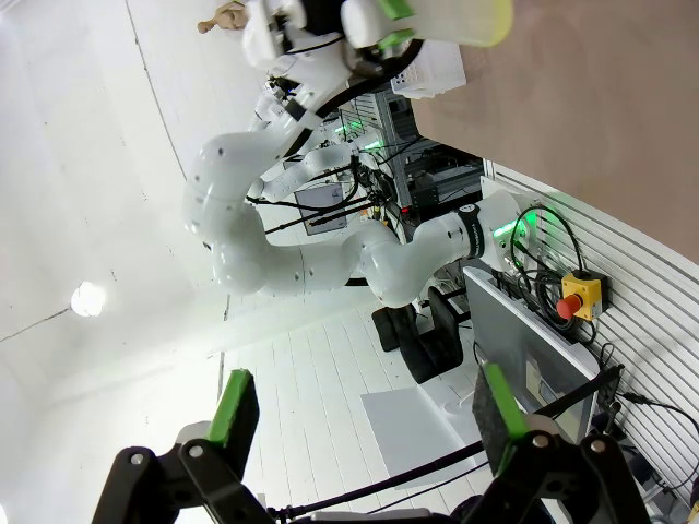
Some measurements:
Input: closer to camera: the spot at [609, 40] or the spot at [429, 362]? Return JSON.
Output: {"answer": "spot at [609, 40]"}
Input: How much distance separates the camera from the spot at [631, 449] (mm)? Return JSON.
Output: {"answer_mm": 626}
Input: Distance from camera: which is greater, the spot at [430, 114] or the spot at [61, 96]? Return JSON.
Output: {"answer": "spot at [61, 96]"}
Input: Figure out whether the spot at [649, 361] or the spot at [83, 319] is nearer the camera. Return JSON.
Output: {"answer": "spot at [649, 361]"}
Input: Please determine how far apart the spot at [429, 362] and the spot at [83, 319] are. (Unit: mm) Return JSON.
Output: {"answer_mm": 4623}
